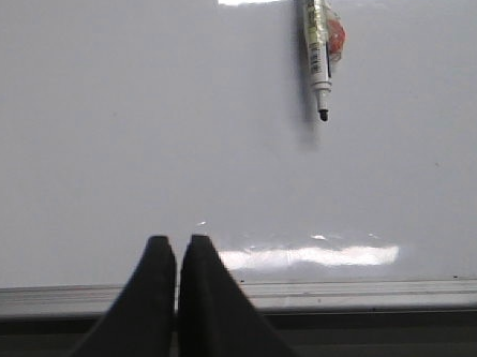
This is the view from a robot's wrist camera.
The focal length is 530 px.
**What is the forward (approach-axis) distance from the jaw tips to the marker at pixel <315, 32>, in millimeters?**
Roughly 274 millimeters.

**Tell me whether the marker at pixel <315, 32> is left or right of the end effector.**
I'm going with right.

